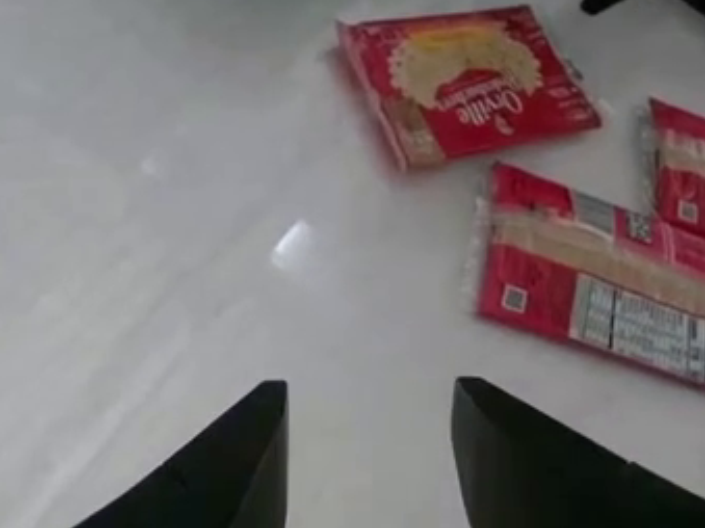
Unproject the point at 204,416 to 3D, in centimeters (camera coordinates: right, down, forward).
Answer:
(-6.5, 6.7, 29.0)

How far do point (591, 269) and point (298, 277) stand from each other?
16.9 cm

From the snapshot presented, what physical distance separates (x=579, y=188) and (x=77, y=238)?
0.30 m

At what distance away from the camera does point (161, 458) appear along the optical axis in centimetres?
27.6

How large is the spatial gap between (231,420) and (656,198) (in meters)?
0.42

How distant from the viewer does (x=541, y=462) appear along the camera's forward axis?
0.241 ft

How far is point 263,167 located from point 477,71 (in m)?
0.16

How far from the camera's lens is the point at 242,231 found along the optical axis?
13.30 inches

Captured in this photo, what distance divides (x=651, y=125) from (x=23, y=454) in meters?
0.43

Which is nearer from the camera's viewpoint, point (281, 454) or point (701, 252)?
point (281, 454)

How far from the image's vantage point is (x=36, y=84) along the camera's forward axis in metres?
0.34

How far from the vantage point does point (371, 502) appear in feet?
0.97

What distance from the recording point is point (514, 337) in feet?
1.19

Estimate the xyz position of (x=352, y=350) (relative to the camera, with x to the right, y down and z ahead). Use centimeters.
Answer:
(-0.1, 4.2, 32.8)

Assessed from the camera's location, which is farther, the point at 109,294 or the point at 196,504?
the point at 109,294

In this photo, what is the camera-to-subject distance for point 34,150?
320 mm

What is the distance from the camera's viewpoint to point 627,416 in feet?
1.19

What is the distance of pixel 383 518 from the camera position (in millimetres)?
295

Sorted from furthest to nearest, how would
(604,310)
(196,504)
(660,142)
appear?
(660,142) → (604,310) → (196,504)

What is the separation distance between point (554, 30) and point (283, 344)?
31.9 cm

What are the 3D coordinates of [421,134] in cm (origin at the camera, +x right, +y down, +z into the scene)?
(3.8, -7.3, 39.0)

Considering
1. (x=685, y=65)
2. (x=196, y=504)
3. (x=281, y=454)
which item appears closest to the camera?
(x=196, y=504)

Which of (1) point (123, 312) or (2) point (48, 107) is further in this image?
(2) point (48, 107)
